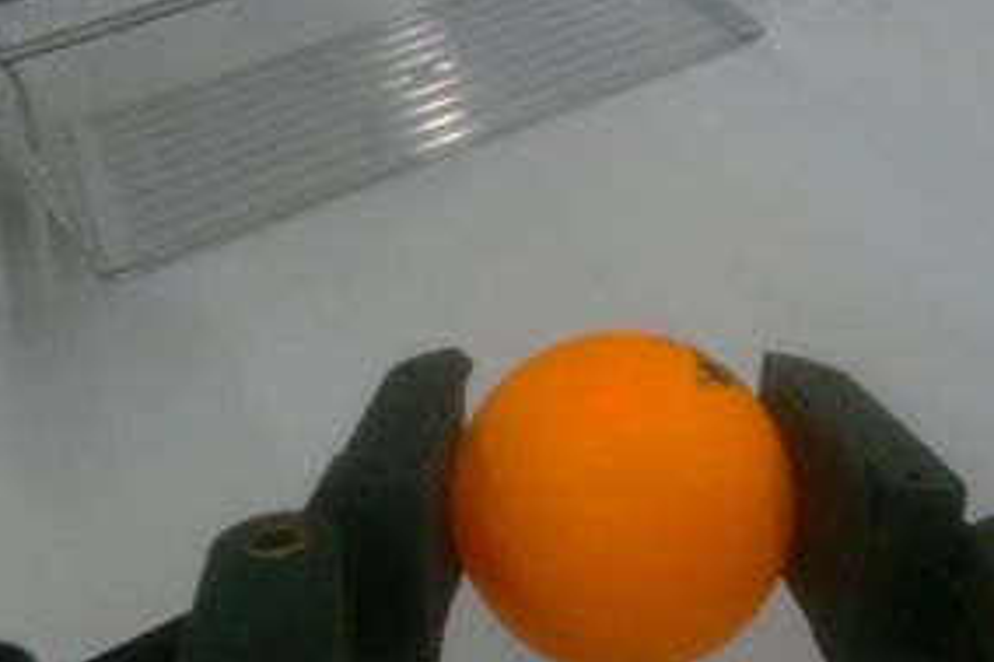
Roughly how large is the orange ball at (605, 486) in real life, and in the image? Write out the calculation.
True size ≈ 3.7 cm
Edge pixels: (502, 383), (744, 626)
Size in the image = √((744 - 502)² + (626 - 383)²) = 343 px
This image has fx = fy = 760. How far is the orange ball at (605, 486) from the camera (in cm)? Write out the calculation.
Distance from the camera = focal length × true size / size in the image = 760 × 3.7 / 343 = 8.2 cm
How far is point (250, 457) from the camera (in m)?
0.19
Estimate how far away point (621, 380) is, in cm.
8.1
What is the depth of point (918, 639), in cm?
7.1
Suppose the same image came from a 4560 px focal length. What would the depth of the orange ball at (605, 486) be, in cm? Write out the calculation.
Distance from the camera = focal length × true size / size in the image = 4560 × 3.7 / 343 = 49.2 cm
